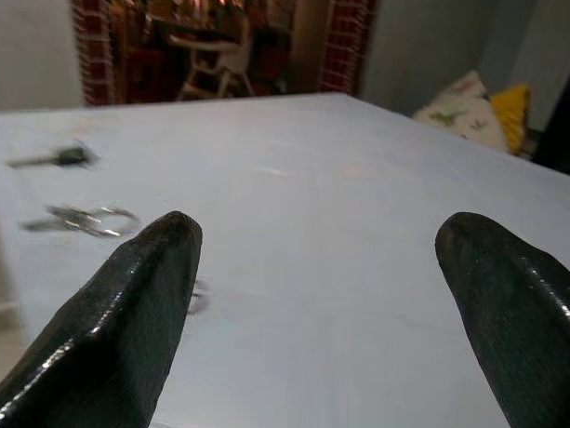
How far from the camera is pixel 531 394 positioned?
2.63 inches

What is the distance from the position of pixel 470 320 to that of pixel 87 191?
1.263ft

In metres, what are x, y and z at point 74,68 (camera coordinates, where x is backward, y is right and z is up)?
(-0.903, -0.505, 0.349)

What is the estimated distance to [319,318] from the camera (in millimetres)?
265

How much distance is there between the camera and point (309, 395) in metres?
0.212

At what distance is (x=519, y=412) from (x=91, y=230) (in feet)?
1.076

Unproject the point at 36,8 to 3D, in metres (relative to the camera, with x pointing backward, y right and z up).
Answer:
(-0.833, -0.548, 0.452)

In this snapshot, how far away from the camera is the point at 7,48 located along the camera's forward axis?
32.85 inches

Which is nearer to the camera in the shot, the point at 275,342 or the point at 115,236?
the point at 275,342

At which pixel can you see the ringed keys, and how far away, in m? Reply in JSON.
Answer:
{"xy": [84, 218], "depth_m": 0.336}

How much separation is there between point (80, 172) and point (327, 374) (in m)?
0.345

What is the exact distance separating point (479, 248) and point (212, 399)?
17.1cm

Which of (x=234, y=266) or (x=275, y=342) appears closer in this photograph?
(x=275, y=342)

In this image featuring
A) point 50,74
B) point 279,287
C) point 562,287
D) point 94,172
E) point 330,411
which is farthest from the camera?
point 50,74

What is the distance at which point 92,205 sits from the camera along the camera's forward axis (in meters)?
0.357

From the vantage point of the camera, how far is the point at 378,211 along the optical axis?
422mm

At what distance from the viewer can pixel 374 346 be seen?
0.817 feet

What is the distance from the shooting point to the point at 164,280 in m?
0.075
